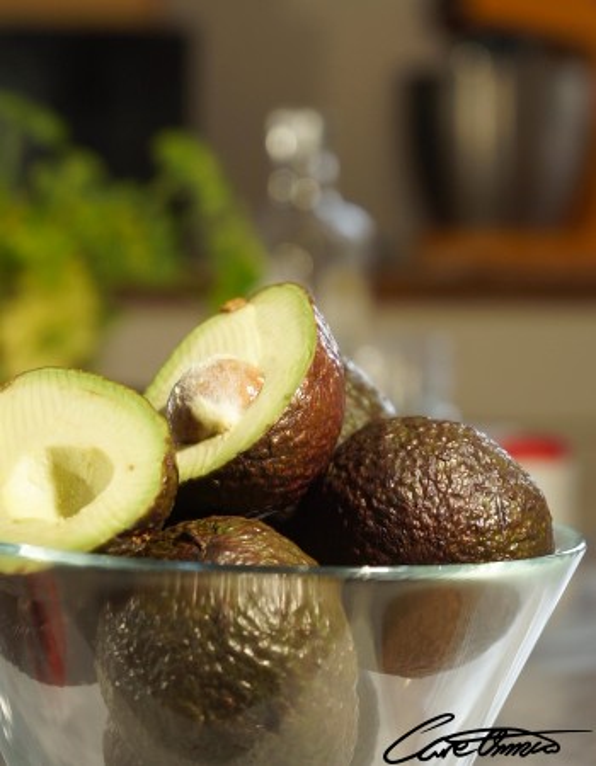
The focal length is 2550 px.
> Depth comparison between the avocado half with pit at pixel <252, 404> and the glass bottle at pixel <317, 223>: which is farther?
A: the avocado half with pit B: the glass bottle
B
> what is distance of the avocado at pixel <423, 499> to the camera
A: 125.2 centimetres B: 87.4 centimetres
B
> Under 40 centimetres from the camera, the avocado pit at pixel <212, 399>?
A: Yes B: No
B
> depth of pixel <177, 542>
A: 182.2 centimetres B: 393.3 centimetres C: 84.4 centimetres
C
